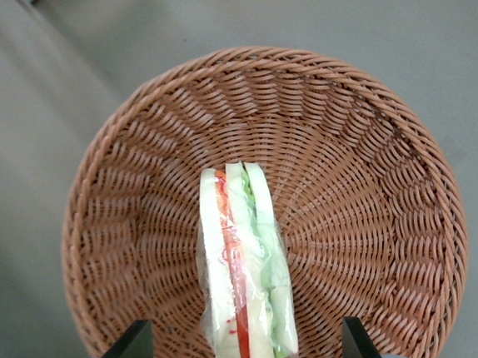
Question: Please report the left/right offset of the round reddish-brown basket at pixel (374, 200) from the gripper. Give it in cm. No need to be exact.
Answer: For the fingers to line up with the round reddish-brown basket, the hand should shift 10 cm to the right.

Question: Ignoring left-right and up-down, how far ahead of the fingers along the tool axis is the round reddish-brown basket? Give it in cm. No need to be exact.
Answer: Along the gripper's pointing direction, the round reddish-brown basket lies ahead of the fingertips by 12 cm.

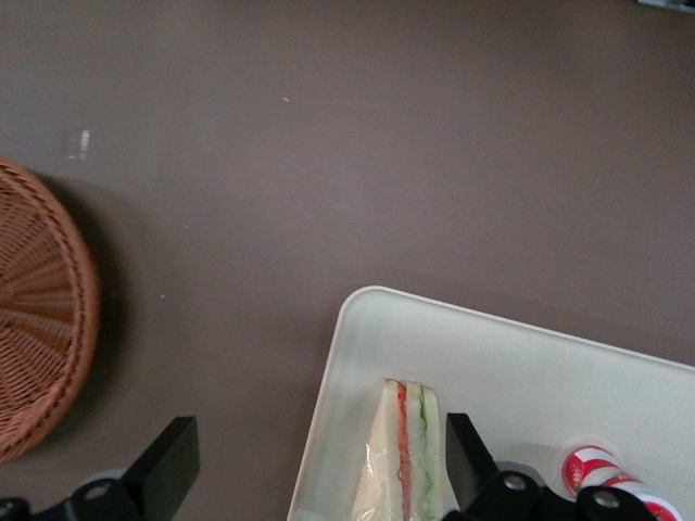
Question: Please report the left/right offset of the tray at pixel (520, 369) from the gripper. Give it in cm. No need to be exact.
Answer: For the fingers to line up with the tray at pixel (520, 369), the hand should shift 17 cm to the right.

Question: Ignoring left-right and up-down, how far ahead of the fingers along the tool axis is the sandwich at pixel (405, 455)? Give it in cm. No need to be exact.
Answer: Along the gripper's pointing direction, the sandwich at pixel (405, 455) lies ahead of the fingertips by 16 cm.

